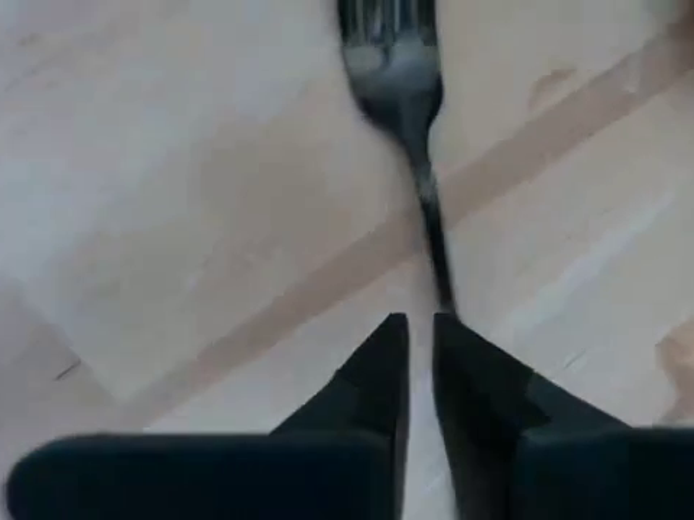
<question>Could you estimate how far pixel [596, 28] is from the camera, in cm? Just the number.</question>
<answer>13.6</answer>
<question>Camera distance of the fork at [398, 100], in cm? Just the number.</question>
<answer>12.5</answer>
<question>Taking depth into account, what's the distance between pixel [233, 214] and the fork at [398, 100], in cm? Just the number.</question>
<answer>5.3</answer>
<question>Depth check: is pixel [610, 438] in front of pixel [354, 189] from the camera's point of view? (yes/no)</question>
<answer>Yes.</answer>
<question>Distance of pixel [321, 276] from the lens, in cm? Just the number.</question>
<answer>13.0</answer>
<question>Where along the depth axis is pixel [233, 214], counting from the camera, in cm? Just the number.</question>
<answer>12.3</answer>
